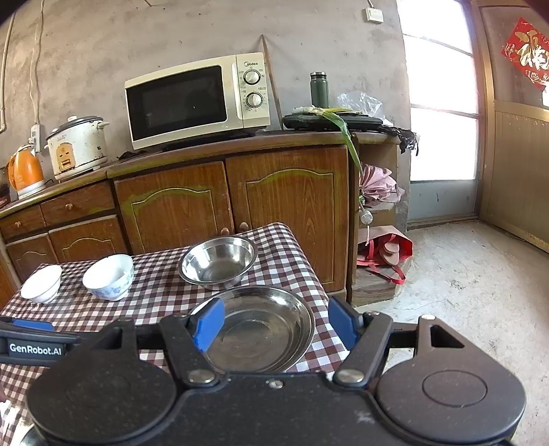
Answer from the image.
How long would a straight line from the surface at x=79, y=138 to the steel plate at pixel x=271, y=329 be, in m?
They're about 0.971 meters apart.
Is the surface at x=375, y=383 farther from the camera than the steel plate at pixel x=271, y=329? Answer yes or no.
No.
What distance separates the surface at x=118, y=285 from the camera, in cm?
Looks like 43.7 centimeters.
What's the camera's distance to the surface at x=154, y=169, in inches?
Around 26.7 inches.
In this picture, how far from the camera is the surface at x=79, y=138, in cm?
The depth is 70.8 centimeters.
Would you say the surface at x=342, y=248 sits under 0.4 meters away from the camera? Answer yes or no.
No.
